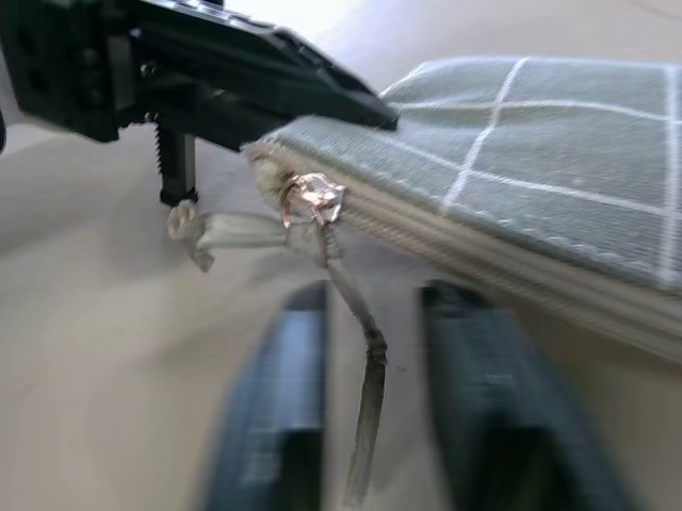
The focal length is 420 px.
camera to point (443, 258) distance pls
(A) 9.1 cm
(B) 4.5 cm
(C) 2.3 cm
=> (A) 9.1 cm
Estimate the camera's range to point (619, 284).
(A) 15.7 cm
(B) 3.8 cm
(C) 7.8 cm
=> (C) 7.8 cm
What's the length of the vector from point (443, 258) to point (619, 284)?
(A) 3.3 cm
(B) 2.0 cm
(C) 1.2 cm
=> (A) 3.3 cm
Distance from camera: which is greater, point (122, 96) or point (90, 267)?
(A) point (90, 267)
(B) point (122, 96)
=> (A) point (90, 267)
